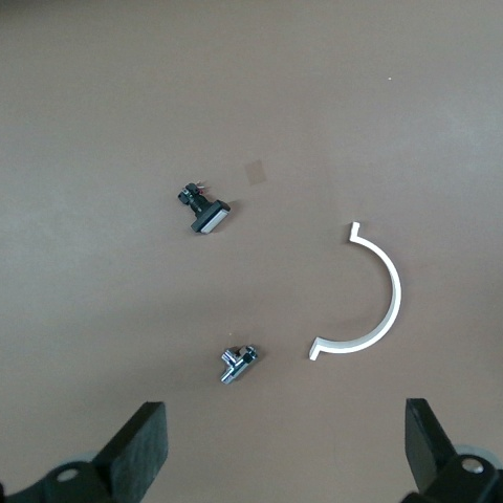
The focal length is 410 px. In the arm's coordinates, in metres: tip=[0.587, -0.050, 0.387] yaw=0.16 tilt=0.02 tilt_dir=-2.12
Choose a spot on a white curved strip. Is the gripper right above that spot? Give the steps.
White curved strip: at (329, 346)
Where the gripper would land: (310, 271)
Error right in the image ≈ 0.024 m
Error up in the image ≈ -0.101 m
Image right, in the arm's axes = (cos(yaw), sin(yaw)) = (cos(0.16), sin(0.16)) = (0.987, 0.159)
Image up, in the arm's axes = (-sin(yaw), cos(yaw)) = (-0.159, 0.987)
Move = error right × image right + error up × image up = 0.024 × (0.987, 0.159) + (-0.101) × (-0.159, 0.987) = (0.040, -0.096) m
New position = tip + move = (0.587, -0.050) + (0.040, -0.096) = (0.627, -0.146) m
Distance to move = √(0.040² + (-0.096)²) = 0.104 m
Lined up (within 0.02 m)? 0.104 ≥ 0.02, so no
